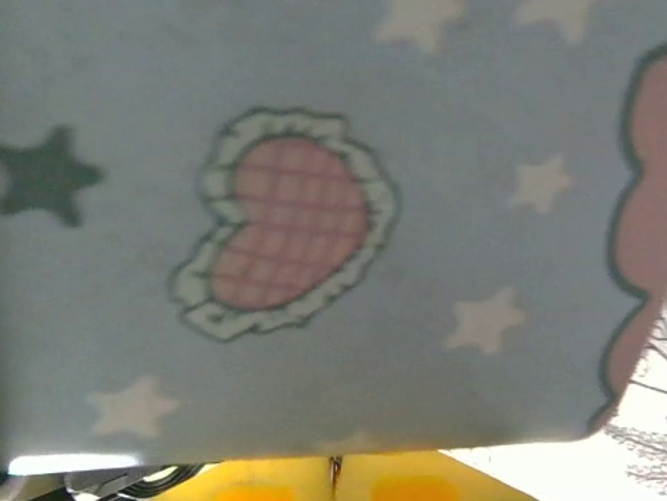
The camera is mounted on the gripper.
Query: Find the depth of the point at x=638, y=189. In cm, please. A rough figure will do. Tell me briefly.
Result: The camera is 5 centimeters from the point at x=638, y=189.
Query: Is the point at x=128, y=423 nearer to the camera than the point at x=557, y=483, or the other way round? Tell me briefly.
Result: Going with the point at x=128, y=423.
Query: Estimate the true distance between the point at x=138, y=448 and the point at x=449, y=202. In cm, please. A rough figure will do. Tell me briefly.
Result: That's roughly 4 centimeters.
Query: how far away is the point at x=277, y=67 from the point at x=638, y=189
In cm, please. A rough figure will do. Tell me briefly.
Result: My estimate is 3 centimeters.
